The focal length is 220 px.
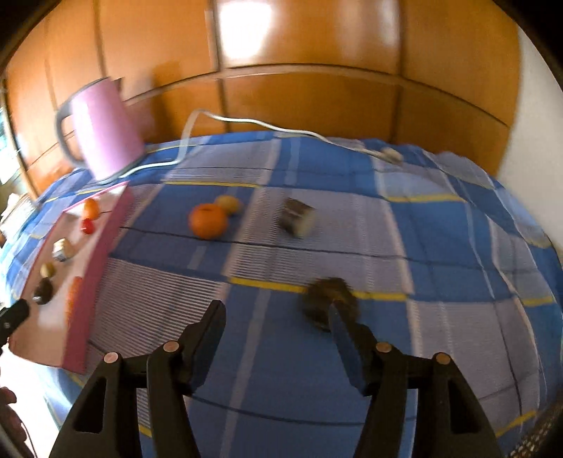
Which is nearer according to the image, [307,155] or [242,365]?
[242,365]

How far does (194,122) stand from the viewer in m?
0.442

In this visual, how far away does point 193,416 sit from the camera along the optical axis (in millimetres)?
106

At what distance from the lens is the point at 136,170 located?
0.358 meters

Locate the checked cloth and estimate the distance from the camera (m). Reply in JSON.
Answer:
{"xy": [439, 246], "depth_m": 0.202}

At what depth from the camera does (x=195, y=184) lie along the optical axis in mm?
301

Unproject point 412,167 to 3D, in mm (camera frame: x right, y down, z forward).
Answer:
(250, -144, 324)

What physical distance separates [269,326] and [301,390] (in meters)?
0.056

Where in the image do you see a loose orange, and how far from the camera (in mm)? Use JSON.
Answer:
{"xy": [207, 221], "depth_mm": 206}

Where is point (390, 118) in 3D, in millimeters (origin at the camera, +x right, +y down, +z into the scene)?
(245, -276, 363)

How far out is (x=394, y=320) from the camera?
15.3 cm

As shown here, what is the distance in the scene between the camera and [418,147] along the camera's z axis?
1.259ft

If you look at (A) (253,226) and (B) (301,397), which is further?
(A) (253,226)

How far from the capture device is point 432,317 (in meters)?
0.148

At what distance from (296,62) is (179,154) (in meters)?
0.305

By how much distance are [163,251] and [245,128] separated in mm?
358

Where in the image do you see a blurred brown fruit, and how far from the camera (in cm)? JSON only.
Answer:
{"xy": [325, 299], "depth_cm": 14.4}

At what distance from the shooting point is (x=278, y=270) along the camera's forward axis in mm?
195

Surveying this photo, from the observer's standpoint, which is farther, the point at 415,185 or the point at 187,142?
the point at 187,142

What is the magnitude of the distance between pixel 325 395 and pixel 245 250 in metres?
0.150
